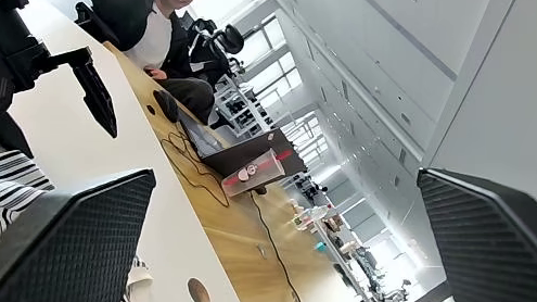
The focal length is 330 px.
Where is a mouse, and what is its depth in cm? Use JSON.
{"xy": [170, 110], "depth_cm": 87.2}
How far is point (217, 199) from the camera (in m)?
0.81
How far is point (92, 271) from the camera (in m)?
0.07
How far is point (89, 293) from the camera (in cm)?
7.0
